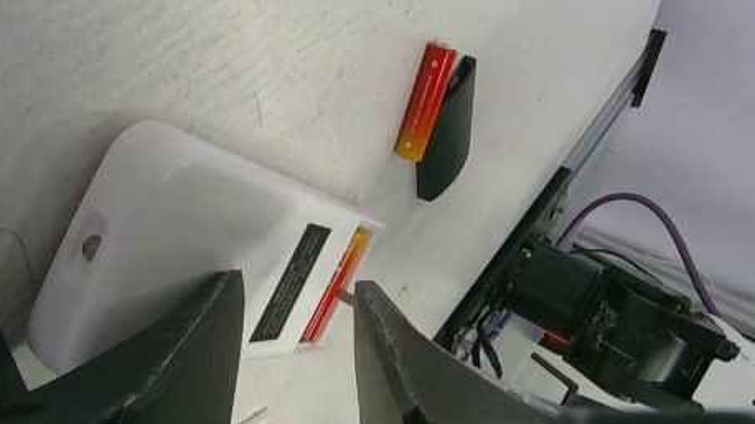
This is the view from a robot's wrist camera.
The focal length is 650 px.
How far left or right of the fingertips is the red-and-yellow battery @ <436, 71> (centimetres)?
Right 4.6 centimetres
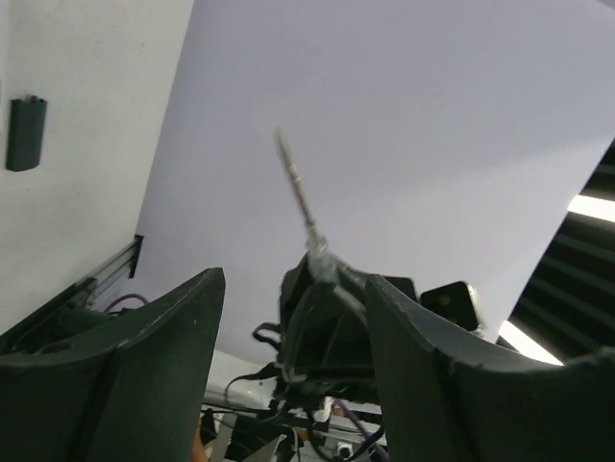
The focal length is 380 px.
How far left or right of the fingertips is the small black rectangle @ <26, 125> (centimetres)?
Left 21.5 centimetres
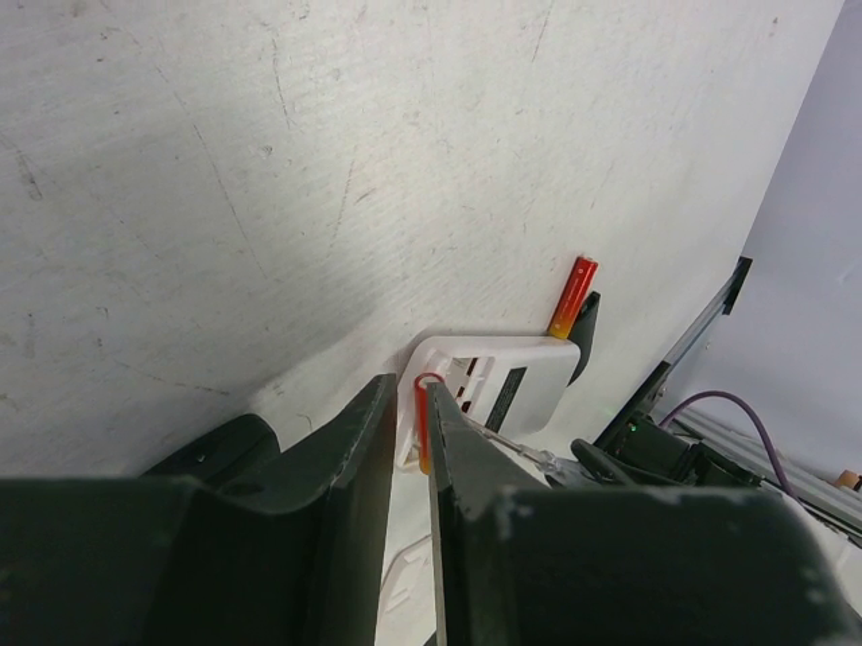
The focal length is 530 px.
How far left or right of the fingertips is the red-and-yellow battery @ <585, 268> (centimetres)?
Right 8.2 centimetres
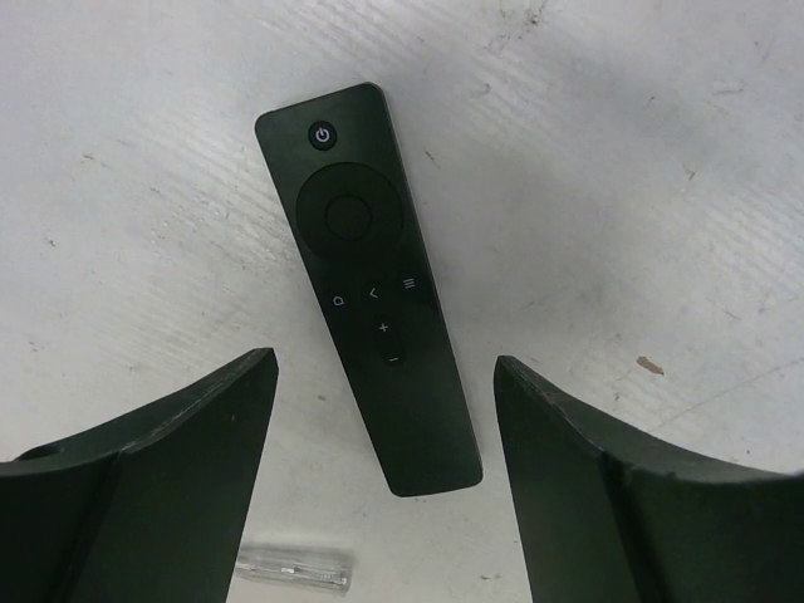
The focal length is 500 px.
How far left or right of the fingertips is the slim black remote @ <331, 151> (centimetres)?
Left 1.5 centimetres
